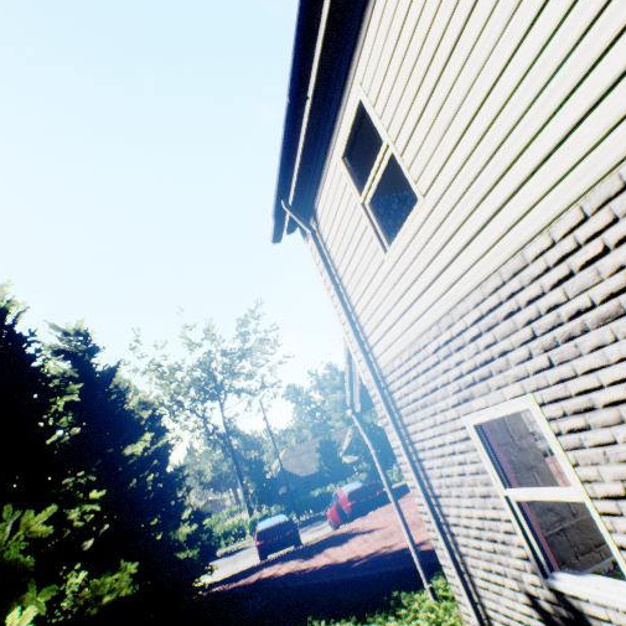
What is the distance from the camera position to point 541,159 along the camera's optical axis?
107 inches

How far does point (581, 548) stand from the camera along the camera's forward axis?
5.63 metres

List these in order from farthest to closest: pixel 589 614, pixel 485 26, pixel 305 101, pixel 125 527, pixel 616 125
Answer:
pixel 125 527 > pixel 305 101 > pixel 589 614 > pixel 485 26 > pixel 616 125

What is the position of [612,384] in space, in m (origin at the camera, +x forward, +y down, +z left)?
(2.60, 0.46, -1.86)

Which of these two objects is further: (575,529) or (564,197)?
(575,529)

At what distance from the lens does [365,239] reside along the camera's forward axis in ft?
16.9

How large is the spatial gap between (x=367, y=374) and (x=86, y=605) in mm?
7163

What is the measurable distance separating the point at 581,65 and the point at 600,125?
0.35m

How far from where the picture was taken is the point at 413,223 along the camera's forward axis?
413 centimetres

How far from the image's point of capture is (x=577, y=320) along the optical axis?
2.73 meters

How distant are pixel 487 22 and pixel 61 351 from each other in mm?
14681

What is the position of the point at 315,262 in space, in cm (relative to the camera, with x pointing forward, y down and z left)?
(698, -86, -2)

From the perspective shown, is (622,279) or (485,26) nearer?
(622,279)

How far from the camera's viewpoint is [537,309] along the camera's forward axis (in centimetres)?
300

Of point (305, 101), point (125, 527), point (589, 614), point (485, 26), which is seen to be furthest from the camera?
point (125, 527)

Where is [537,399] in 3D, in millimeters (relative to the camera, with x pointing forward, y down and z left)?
(3178, 685, -1729)

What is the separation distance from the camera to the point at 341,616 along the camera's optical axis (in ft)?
22.4

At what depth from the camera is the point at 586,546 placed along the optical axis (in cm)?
565

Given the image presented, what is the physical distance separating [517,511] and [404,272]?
2585 millimetres

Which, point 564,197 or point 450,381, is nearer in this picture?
point 564,197

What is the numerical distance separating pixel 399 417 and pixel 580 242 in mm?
3439

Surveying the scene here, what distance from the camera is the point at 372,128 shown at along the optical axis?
6071 millimetres

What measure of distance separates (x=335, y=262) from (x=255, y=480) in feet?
111
